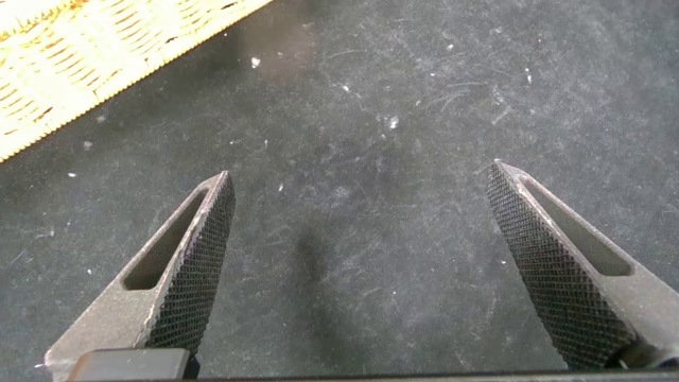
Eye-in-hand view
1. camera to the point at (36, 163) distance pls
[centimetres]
17.5
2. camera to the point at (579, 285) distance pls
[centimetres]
7.8
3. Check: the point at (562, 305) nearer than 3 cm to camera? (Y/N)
N
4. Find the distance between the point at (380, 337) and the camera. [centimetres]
17.7
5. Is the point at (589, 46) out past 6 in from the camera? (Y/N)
Y
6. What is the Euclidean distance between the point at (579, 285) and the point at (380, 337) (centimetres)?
11.8
